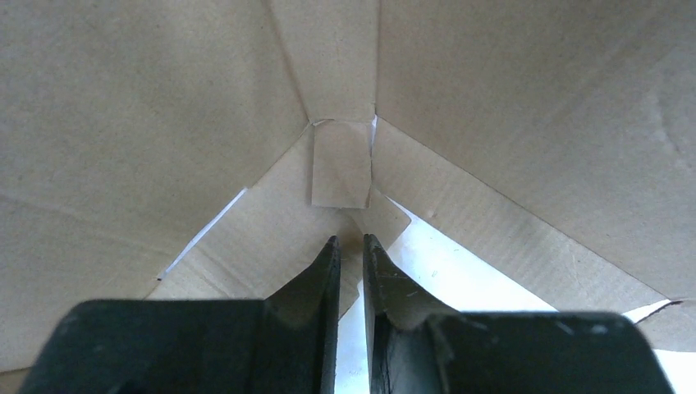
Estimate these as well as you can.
For a narrow frame that holds only half the photo, left or right, which half should go in so the part of the plain brown corrugated paper box located at (x=530, y=93) is excluded?
=> left
In photo terms, if a rope tied to the plain brown corrugated paper box located at (x=530, y=93) is pulled rightwards, does the plain brown corrugated paper box located at (x=530, y=93) move toward the centre or away from the centre?
=> away from the centre
